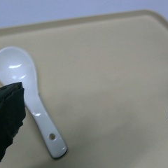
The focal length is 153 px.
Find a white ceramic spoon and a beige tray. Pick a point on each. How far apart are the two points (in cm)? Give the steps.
White ceramic spoon: pixel (27, 94), depth: about 17.1 cm
Beige tray: pixel (130, 70), depth: about 23.5 cm
Gap in the image plane: about 14.0 cm
Depth gap = 23.5 - 17.1 = 6.4 cm
Total distance = sqrt(gap in the image plane^2 + depth gap^2) = sqrt(14.0^2 + 6.4^2) = 15.4 cm
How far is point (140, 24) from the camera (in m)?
0.313
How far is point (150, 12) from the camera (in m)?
0.334
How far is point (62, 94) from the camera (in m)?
0.189
